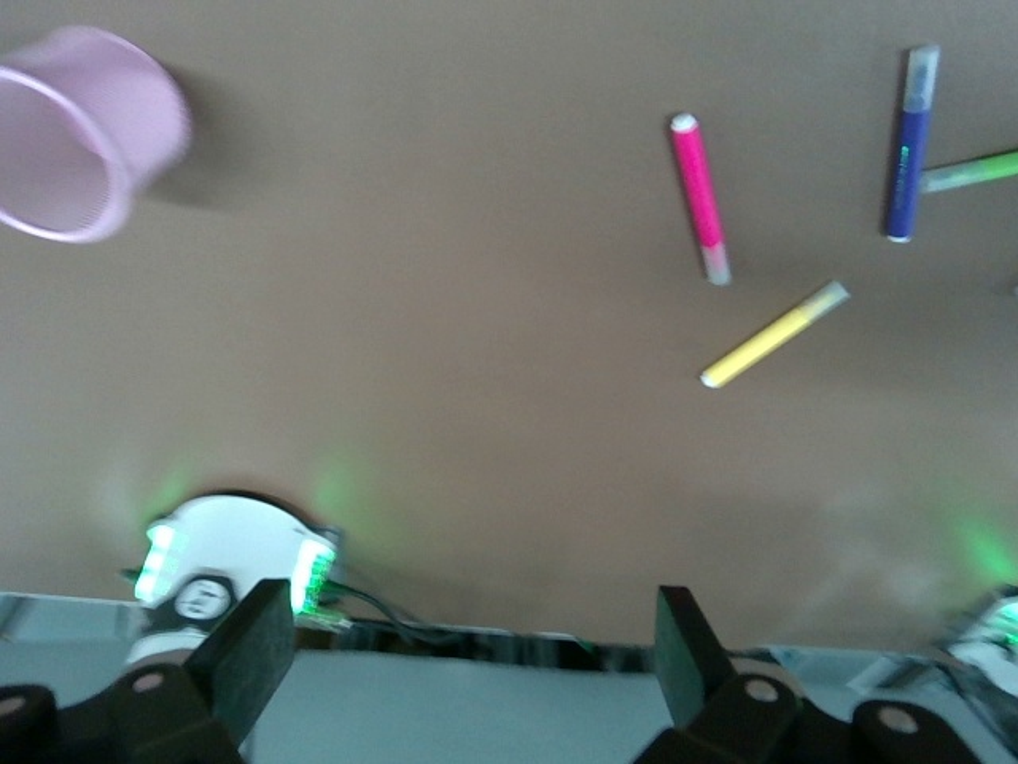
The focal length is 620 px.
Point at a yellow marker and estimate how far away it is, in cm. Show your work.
Location: (832, 295)
Edge pixels: (704, 384), (844, 286)
Apparent size = sqrt((844 - 704)^2 + (384 - 286)^2) = 171 px
Actual size: about 13.3 cm
Depth = focal length * actual size / apparent size = 620 * 13.3 / 171 = 48.2 cm
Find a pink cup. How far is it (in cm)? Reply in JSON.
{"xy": [93, 115], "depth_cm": 30.9}
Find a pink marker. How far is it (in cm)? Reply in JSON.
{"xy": [687, 139], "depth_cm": 39.8}
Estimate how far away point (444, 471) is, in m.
0.623
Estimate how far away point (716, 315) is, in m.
0.502
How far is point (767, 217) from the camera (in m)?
0.445
